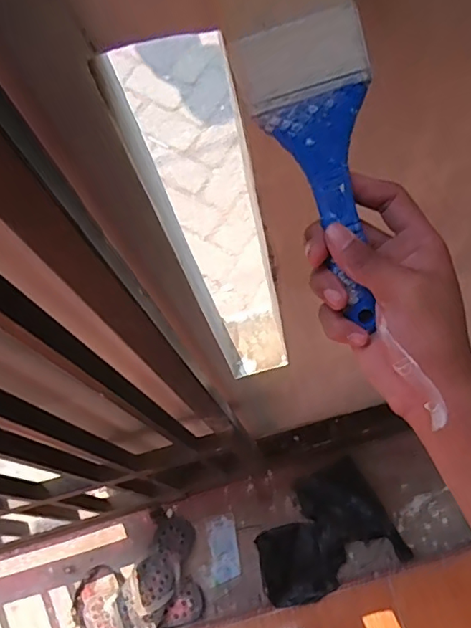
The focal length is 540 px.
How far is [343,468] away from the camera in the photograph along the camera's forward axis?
1.202 metres

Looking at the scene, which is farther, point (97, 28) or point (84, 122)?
point (84, 122)

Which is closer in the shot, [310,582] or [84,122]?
[84,122]

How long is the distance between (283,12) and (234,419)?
2.084 feet

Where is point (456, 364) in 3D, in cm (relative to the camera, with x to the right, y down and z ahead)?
(12.5, 2.9, 29.0)

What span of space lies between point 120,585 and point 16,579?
10.31 inches

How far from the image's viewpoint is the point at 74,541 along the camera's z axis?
1322mm

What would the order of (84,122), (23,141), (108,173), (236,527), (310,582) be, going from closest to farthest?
(23,141), (84,122), (108,173), (310,582), (236,527)

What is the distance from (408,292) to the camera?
0.937ft

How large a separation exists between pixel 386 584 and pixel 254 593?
309 mm

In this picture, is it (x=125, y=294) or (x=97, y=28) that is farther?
(x=125, y=294)

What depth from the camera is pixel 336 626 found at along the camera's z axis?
1105 millimetres

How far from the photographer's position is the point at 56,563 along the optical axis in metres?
1.310

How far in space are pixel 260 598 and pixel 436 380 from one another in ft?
3.598

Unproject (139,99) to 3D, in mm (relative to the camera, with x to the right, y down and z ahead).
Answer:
(-277, -638, 1818)

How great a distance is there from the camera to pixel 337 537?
117.3 centimetres

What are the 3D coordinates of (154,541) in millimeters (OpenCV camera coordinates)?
(-194, 552, 1275)

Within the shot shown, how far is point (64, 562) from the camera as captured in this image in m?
1.308

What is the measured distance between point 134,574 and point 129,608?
0.073 m

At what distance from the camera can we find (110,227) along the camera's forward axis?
466 mm

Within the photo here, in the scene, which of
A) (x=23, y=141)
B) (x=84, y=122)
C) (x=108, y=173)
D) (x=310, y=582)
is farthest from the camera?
(x=310, y=582)

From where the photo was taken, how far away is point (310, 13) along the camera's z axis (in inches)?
12.20

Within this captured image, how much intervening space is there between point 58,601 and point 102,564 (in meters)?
0.125
